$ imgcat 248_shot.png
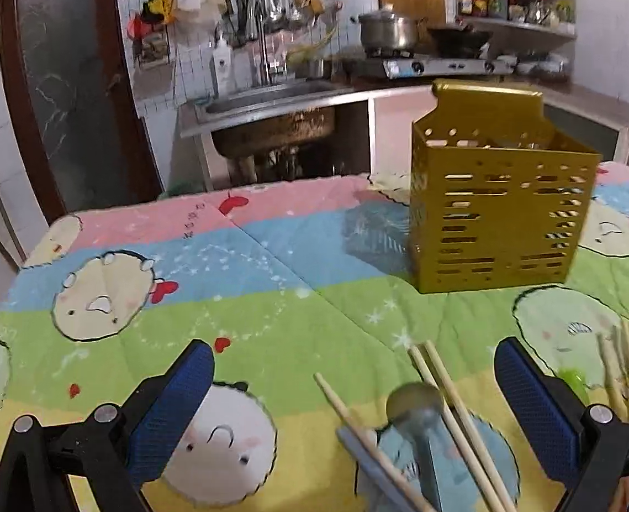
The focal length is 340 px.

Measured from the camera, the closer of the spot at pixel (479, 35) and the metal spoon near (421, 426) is the metal spoon near (421, 426).
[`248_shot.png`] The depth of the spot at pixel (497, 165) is 20.8 centimeters.
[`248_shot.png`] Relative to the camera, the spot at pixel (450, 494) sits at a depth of 14.6 centimeters.
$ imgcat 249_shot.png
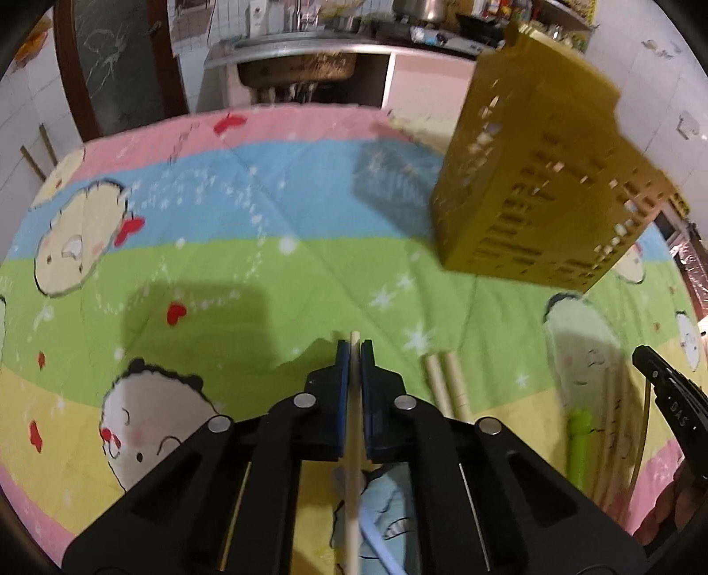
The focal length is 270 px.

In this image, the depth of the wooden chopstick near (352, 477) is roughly 8.9 centimeters.
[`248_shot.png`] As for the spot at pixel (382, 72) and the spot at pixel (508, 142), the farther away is the spot at pixel (382, 72).
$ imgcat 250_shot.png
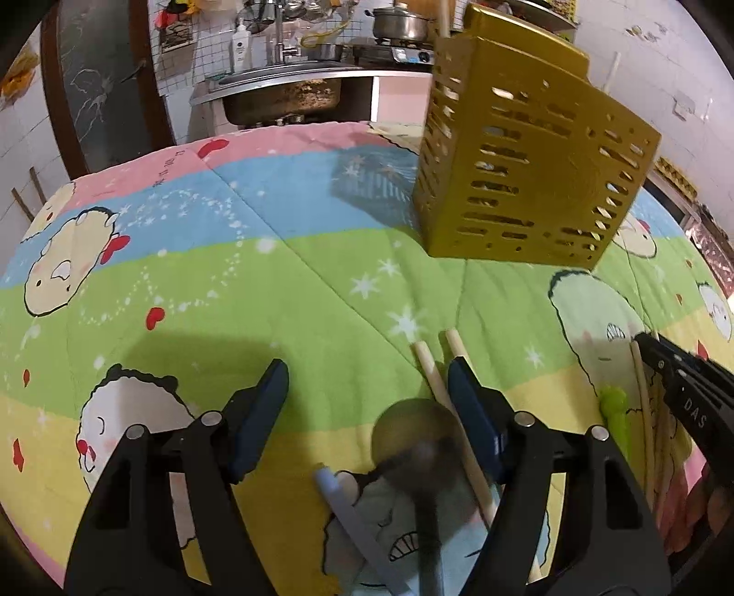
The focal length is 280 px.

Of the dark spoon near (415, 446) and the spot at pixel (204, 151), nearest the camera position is the dark spoon near (415, 446).
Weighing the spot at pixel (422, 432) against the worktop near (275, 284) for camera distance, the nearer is the spot at pixel (422, 432).
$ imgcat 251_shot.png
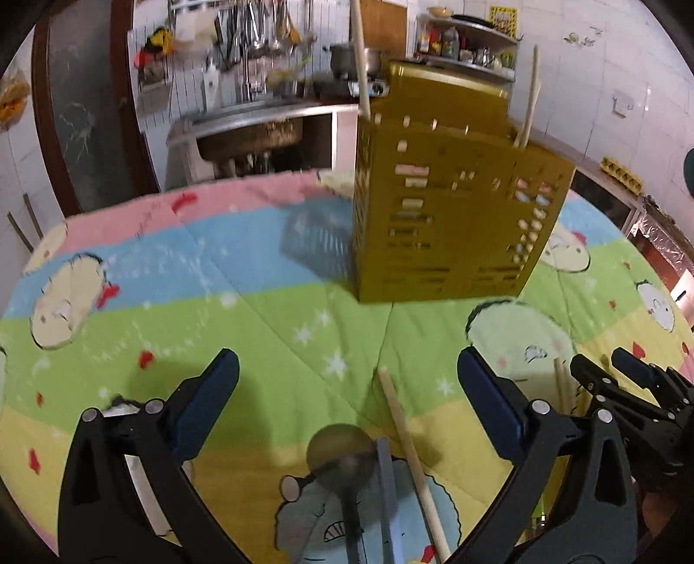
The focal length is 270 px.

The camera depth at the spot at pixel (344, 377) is 15.6 centimeters.
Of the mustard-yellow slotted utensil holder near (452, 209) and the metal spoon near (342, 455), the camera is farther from the mustard-yellow slotted utensil holder.
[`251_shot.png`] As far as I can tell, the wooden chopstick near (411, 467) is 11.5 centimeters from the camera.
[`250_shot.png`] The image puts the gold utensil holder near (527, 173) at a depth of 12.5 centimeters.
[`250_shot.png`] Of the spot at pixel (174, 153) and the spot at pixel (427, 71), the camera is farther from the spot at pixel (427, 71).
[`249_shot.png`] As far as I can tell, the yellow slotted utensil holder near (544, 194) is 11.2 centimeters from the camera.
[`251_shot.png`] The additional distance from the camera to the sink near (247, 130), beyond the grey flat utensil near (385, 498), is 72.4 centimeters.
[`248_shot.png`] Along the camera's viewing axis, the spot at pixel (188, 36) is 116.4 centimeters out.
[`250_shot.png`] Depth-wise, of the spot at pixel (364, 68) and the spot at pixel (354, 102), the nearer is the spot at pixel (364, 68).
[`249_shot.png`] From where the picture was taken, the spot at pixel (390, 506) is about 9.7 centimeters away.
